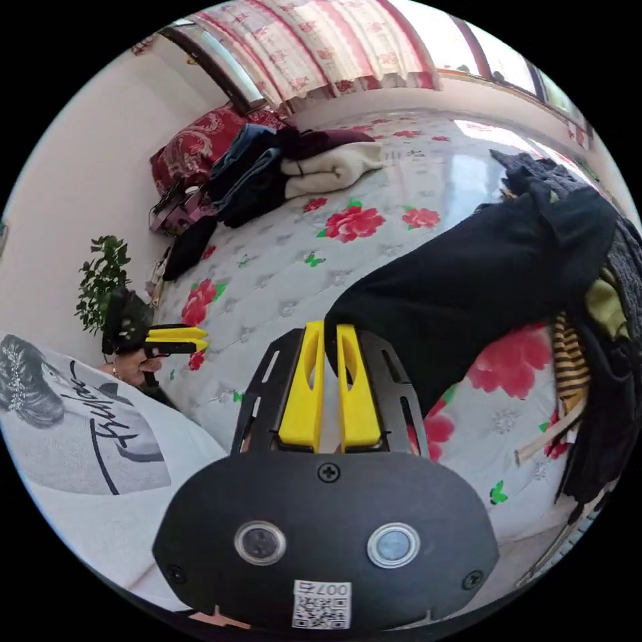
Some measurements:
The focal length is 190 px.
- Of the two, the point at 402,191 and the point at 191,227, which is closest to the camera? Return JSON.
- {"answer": "point at 402,191"}
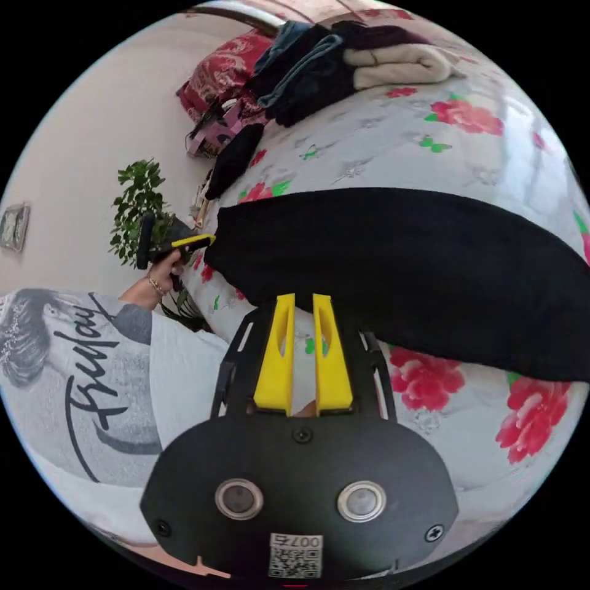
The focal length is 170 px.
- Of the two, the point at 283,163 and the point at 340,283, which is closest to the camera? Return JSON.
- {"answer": "point at 340,283"}
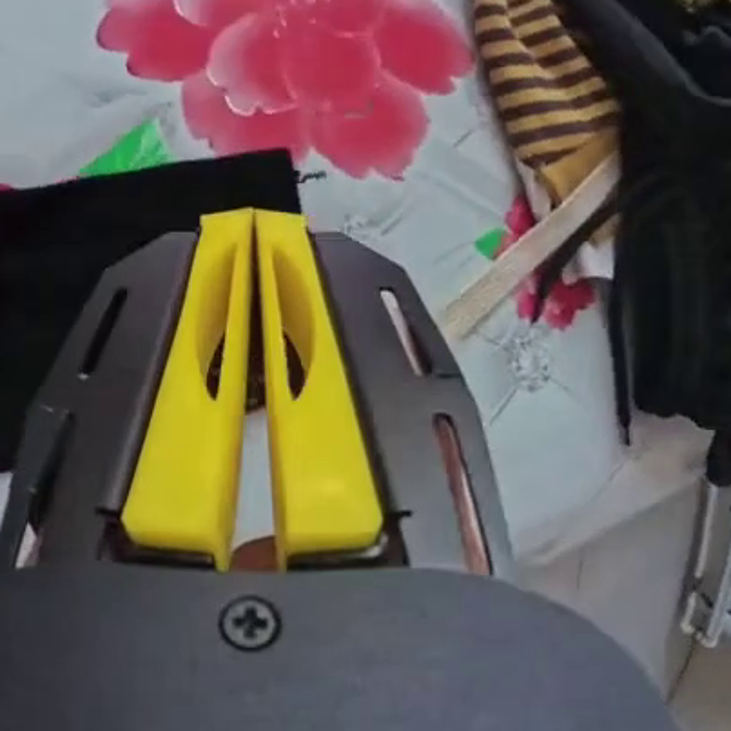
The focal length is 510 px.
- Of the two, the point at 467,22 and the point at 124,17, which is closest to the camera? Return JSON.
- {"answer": "point at 124,17"}
